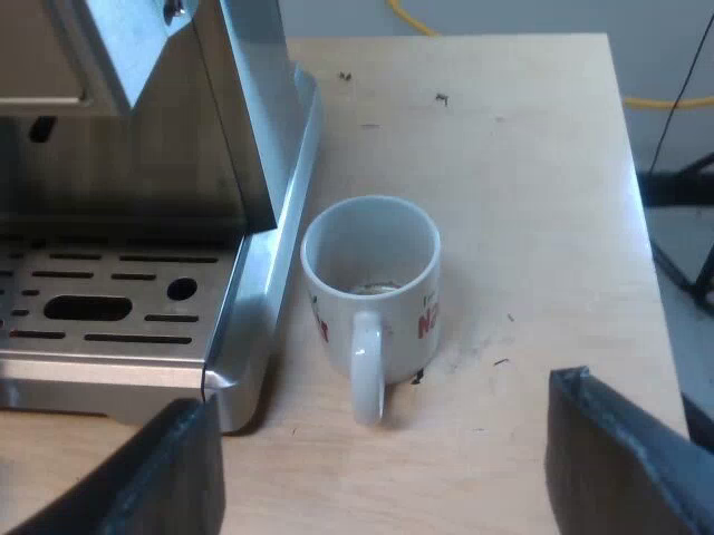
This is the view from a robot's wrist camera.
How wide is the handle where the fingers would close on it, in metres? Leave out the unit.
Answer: 0.018
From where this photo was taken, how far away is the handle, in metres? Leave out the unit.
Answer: 0.366
